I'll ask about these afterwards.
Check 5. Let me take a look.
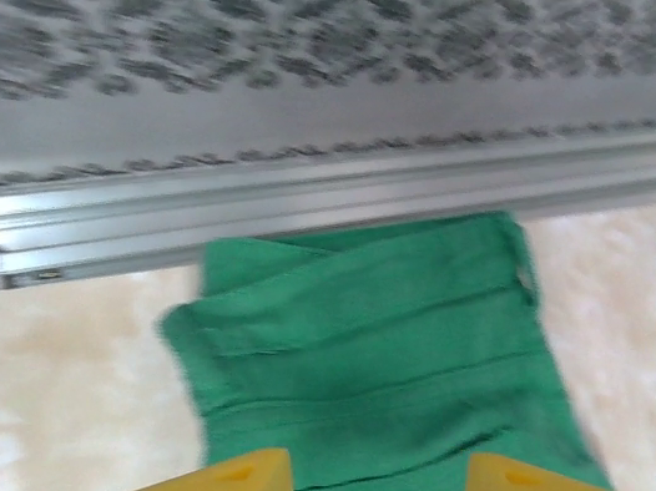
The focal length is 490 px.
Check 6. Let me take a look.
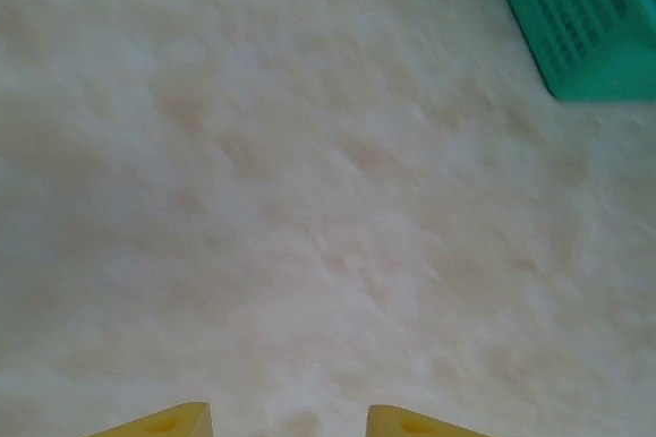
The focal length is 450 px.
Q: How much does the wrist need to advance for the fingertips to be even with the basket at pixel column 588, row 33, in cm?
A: 33.0cm forward.
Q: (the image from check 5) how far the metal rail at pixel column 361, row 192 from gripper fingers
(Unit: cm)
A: Approximately 21.6cm.
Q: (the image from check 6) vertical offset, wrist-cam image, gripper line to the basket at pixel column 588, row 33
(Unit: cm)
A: 8.2cm up in the tool frame.
